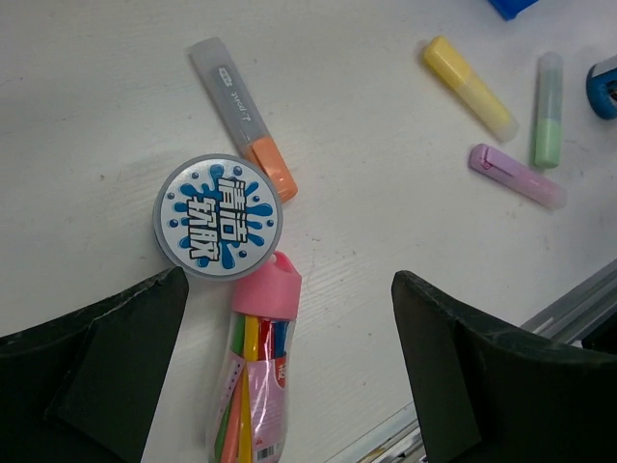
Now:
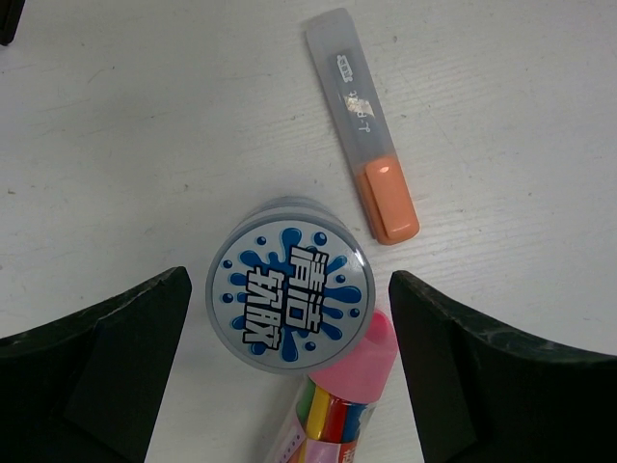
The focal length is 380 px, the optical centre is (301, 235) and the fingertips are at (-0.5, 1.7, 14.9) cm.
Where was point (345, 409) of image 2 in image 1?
[273, 327]
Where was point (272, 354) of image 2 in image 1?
[214, 265]
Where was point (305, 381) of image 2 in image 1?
[235, 319]
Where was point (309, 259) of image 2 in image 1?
[232, 187]
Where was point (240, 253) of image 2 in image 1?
[180, 186]
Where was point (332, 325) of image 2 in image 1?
[255, 235]
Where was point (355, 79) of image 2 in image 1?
[234, 84]
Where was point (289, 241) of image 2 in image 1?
[215, 174]
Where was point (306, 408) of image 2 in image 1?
[240, 339]
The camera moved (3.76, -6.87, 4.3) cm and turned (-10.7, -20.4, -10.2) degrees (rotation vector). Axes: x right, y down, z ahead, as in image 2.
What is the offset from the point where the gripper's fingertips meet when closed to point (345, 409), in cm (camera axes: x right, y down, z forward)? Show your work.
In image 1: (273, 327)
Lens distortion: small
With the camera's turn undone = (273, 327) rotated by (10.7, 20.4, 10.2) degrees = (400, 262)
Parallax in y = 262 - 409 = -147 px
Pixels from centre = 262 - 235 = 27 px
Depth = (focal length * move down - pixels from centre * move ahead) / parallax = (380 * (-6.87) - 27 * 4.3) / (-147) = (-2610.6 - 116.1) / (-147) = -2726.7 / (-147) = 18.5 cm
Right of the camera = (x - centre x) * depth / focal length = (345 - 301) * 18.5 / 380 = 2.1 cm
Down from the camera = (y - centre y) * depth / focal length = (409 - 235) * 18.5 / 380 = 8.5 cm
From the fingertips = (right, down, depth) - fingertips = (2.1, 8.5, 18.5) - (-0.5, 1.7, 14.9) = (2.6, 6.8, 3.6) cm
Between the fingers? no
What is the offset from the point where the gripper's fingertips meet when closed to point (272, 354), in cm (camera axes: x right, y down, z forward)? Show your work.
In image 1: (214, 265)
Lens distortion: small
With the camera's turn undone = (214, 265) rotated by (10.7, 20.4, 10.2) degrees = (353, 190)
Parallax in y = 190 - 354 = -164 px
Pixels from centre = 190 - 235 = -45 px
Depth = (focal length * move down - pixels from centre * move ahead) / parallax = (380 * (-6.87) - (-45) * 4.3) / (-164) = (-2610.6 - (-193.5)) / (-164) = -2417.1 / (-164) = 14.7 cm
Right of the camera = (x - centre x) * depth / focal length = (272 - 301) * 14.7 / 380 = -1.1 cm
Down from the camera = (y - centre y) * depth / focal length = (354 - 235) * 14.7 / 380 = 4.6 cm
From the fingertips = (right, down, depth) - fingertips = (-1.1, 4.6, 14.7) - (-0.5, 1.7, 14.9) = (-0.6, 2.9, -0.2) cm
Between the fingers? maybe
